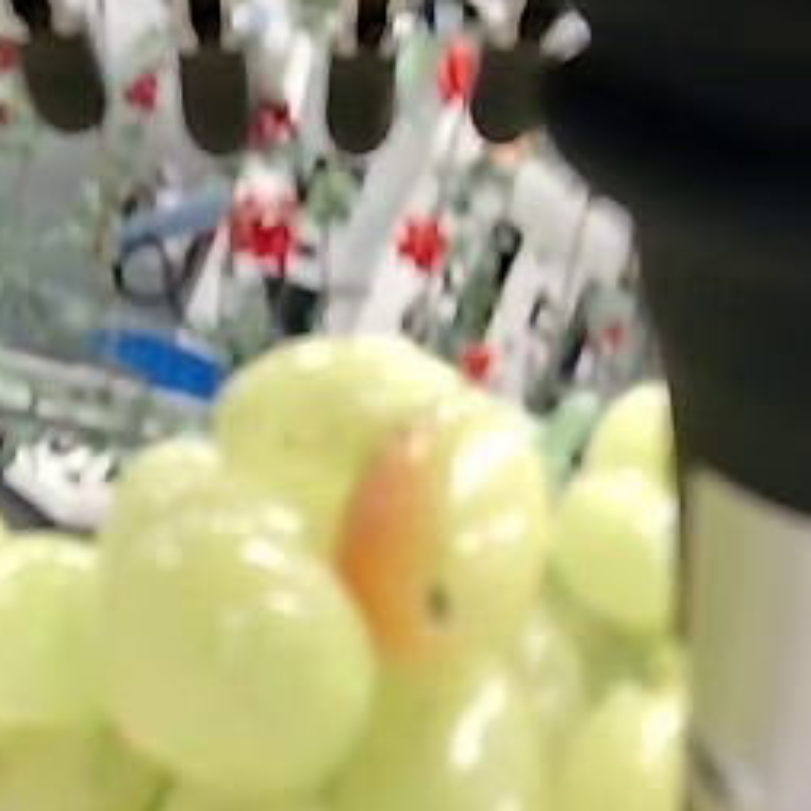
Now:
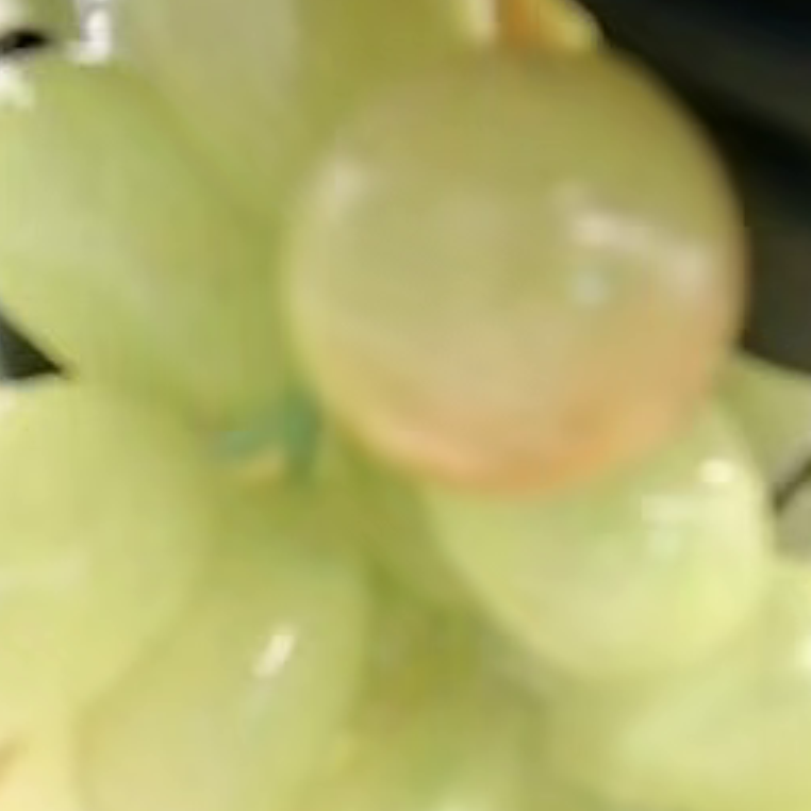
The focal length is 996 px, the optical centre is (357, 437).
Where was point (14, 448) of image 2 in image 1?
moved
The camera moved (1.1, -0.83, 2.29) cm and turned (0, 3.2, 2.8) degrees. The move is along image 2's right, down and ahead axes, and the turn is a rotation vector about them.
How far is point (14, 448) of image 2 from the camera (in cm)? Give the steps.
In image 1: it moved, so can't triangulate
Depth by eye ≈ 8.3 cm
